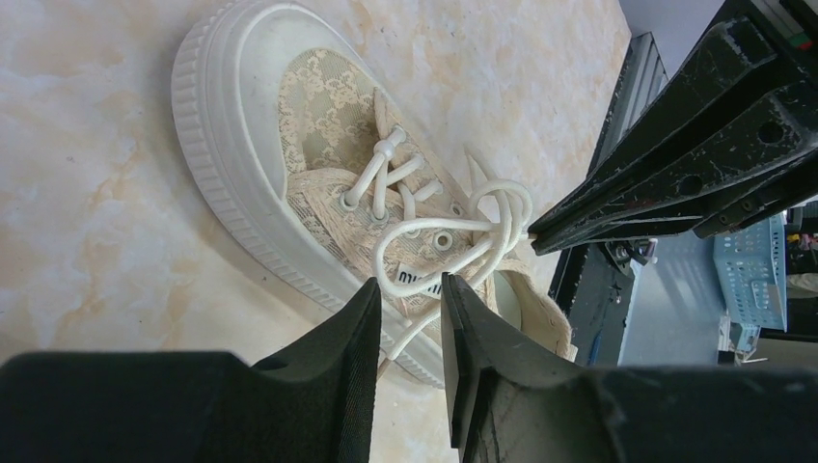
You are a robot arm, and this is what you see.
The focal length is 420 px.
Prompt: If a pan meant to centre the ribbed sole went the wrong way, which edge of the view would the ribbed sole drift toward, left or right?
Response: left

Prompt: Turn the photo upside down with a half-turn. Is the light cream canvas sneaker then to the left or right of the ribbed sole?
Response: left

